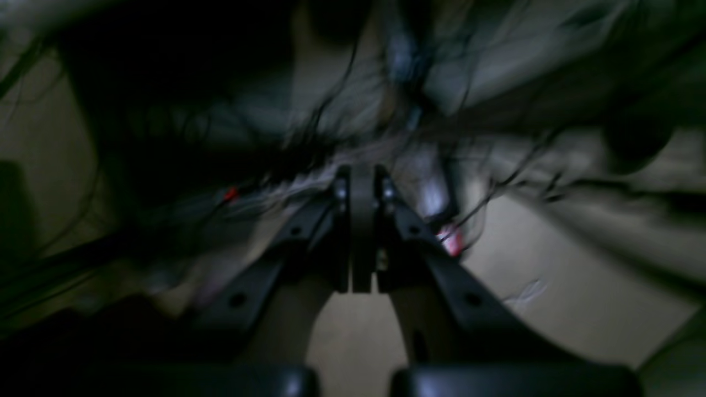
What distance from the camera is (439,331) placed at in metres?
0.067

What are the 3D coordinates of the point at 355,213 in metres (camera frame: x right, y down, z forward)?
(-0.001, 0.004, 0.100)

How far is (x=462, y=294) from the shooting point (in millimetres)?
64

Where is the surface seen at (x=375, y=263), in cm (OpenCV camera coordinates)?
(0.6, 2.1, 10.4)

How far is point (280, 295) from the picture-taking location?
6.7 cm

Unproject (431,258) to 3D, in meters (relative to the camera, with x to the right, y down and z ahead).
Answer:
(0.018, 0.014, 0.076)

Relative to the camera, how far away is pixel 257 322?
5.7 centimetres

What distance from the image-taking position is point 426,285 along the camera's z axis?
0.240 ft

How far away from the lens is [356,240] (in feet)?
0.334

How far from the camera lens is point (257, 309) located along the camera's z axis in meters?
0.059

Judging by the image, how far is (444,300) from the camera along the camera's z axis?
0.204ft

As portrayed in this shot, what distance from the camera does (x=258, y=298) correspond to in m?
0.062
